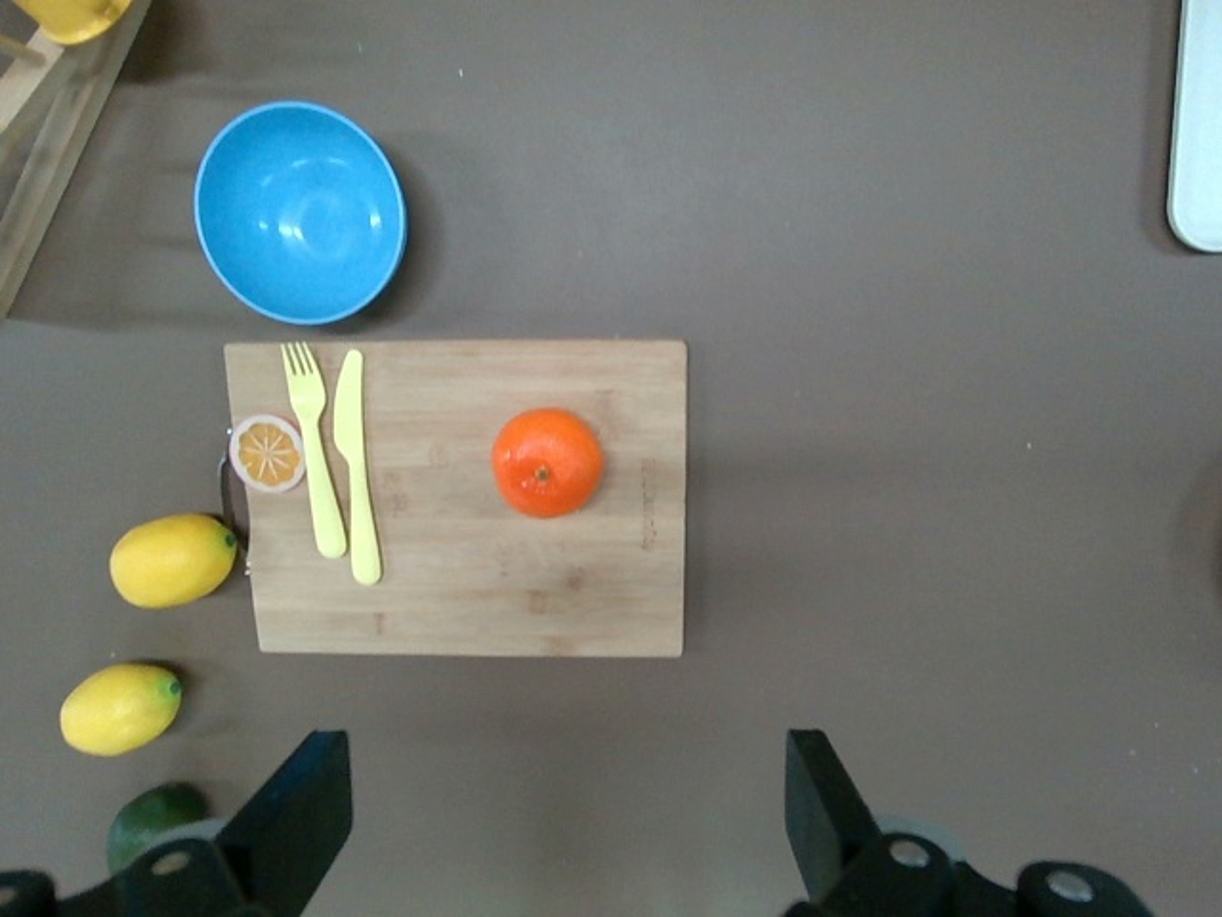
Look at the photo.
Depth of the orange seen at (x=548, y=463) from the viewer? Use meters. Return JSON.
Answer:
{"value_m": 0.484}
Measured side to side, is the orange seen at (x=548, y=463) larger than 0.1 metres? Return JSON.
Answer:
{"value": false}
